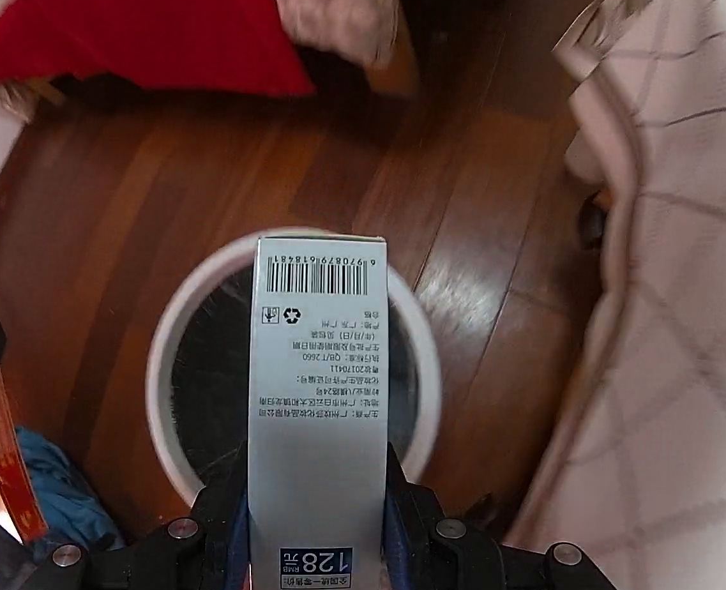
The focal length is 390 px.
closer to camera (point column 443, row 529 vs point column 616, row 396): point column 443, row 529
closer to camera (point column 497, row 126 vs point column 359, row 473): point column 359, row 473
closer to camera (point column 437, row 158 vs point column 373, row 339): point column 373, row 339
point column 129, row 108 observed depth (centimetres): 86.5
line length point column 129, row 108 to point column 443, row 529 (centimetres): 117.4
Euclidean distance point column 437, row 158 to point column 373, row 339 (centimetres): 56.2
